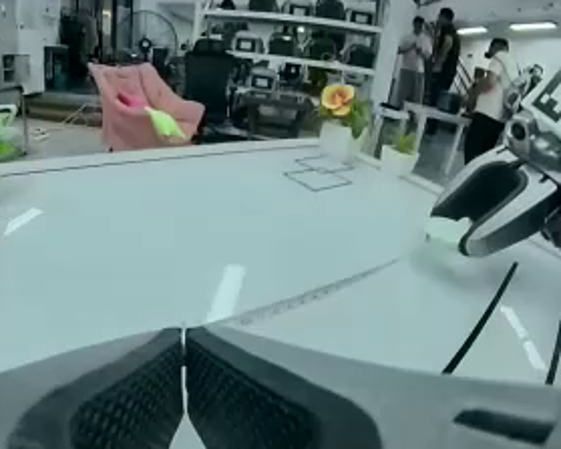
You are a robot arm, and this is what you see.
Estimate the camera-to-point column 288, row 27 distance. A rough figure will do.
about 3.2 m
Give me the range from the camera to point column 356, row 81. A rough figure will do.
about 3.4 m
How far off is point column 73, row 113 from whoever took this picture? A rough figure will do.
about 3.2 m
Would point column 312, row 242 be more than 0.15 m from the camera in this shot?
yes
